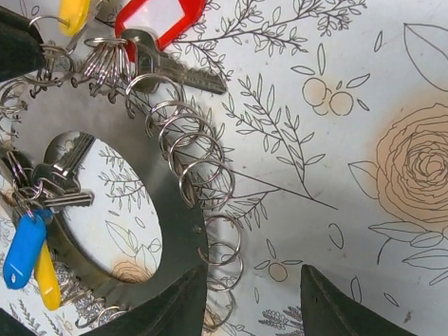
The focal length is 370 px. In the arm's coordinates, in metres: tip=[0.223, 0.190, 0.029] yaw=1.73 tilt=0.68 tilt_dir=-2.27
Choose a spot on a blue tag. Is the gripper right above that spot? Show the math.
Blue tag: pixel (30, 235)
Where the gripper would land: (271, 255)
Error right in the picture ≈ -0.146 m
Error up in the picture ≈ -0.012 m, after correcting for the viewing angle (in raw pixels, the point is above the landing spot)
Picture right, in the arm's axes = (cos(yaw), sin(yaw)) = (cos(1.73), sin(1.73)) = (-0.159, 0.987)
Picture up, in the arm's axes = (-sin(yaw), cos(yaw)) = (-0.987, -0.159)
Move = error right * picture right + error up * picture up = -0.146 * (-0.159, 0.987) + (-0.012) * (-0.987, -0.159) = (0.035, -0.142) m
Target = tip + move = (0.223, 0.190) + (0.035, -0.142) = (0.258, 0.048) m
Length of the move = sqrt(0.035^2 + (-0.142)^2) = 0.146 m
Lined up (within 0.02 m)? 0.146 >= 0.02, so no
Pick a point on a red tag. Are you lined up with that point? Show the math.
Red tag: pixel (167, 14)
Where the gripper would land: (271, 255)
Error right in the picture ≈ -0.046 m
Error up in the picture ≈ 0.097 m
Picture right, in the arm's axes = (cos(yaw), sin(yaw)) = (cos(1.73), sin(1.73)) = (-0.159, 0.987)
Picture up, in the arm's axes = (-sin(yaw), cos(yaw)) = (-0.987, -0.159)
Move = error right * picture right + error up * picture up = -0.046 * (-0.159, 0.987) + 0.097 * (-0.987, -0.159) = (-0.088, -0.061) m
Target = tip + move = (0.223, 0.190) + (-0.088, -0.061) = (0.135, 0.129) m
Length of the move = sqrt((-0.088)^2 + (-0.061)^2) = 0.107 m
Lined up (within 0.02 m)? 0.107 >= 0.02, so no
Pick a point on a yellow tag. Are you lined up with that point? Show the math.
Yellow tag: pixel (45, 275)
Where the gripper would land: (271, 255)
Error right in the picture ≈ -0.140 m
Error up in the picture ≈ -0.036 m
Picture right, in the arm's axes = (cos(yaw), sin(yaw)) = (cos(1.73), sin(1.73)) = (-0.159, 0.987)
Picture up, in the arm's axes = (-sin(yaw), cos(yaw)) = (-0.987, -0.159)
Move = error right * picture right + error up * picture up = -0.140 * (-0.159, 0.987) + (-0.036) * (-0.987, -0.159) = (0.058, -0.132) m
Target = tip + move = (0.223, 0.190) + (0.058, -0.132) = (0.281, 0.058) m
Length of the move = sqrt(0.058^2 + (-0.132)^2) = 0.144 m
Lined up (within 0.02 m)? 0.144 >= 0.02, so no
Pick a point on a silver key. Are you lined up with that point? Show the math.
Silver key: pixel (151, 59)
Where the gripper would land: (271, 255)
Error right in the picture ≈ -0.053 m
Error up in the picture ≈ 0.080 m
Picture right, in the arm's axes = (cos(yaw), sin(yaw)) = (cos(1.73), sin(1.73)) = (-0.159, 0.987)
Picture up, in the arm's axes = (-sin(yaw), cos(yaw)) = (-0.987, -0.159)
Move = error right * picture right + error up * picture up = -0.053 * (-0.159, 0.987) + 0.080 * (-0.987, -0.159) = (-0.071, -0.065) m
Target = tip + move = (0.223, 0.190) + (-0.071, -0.065) = (0.152, 0.125) m
Length of the move = sqrt((-0.071)^2 + (-0.065)^2) = 0.096 m
Lined up (within 0.02 m)? 0.096 >= 0.02, so no
